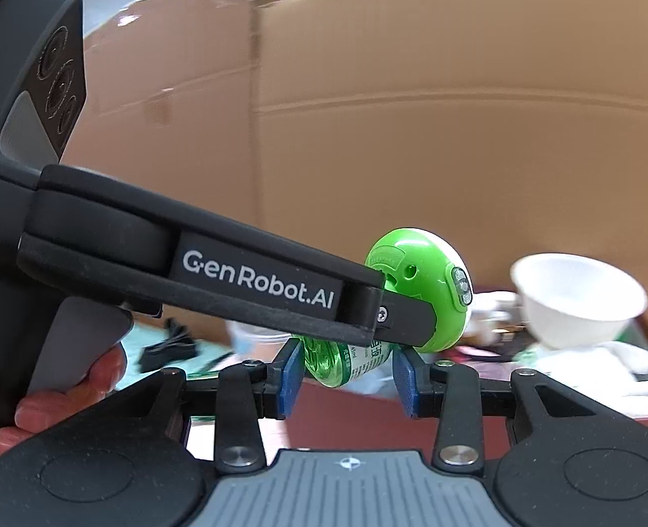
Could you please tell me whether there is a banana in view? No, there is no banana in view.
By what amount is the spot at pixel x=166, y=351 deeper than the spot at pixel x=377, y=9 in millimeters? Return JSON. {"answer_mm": 150}
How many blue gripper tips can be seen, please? Two blue tips
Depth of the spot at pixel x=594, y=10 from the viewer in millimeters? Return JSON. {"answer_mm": 218}
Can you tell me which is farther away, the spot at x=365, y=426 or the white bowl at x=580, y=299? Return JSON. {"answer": "white bowl"}
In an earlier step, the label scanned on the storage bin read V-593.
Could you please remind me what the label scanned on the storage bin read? The label on the storage bin read V-593.
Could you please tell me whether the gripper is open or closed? The gripper is partly open, with a green object between its jaws.
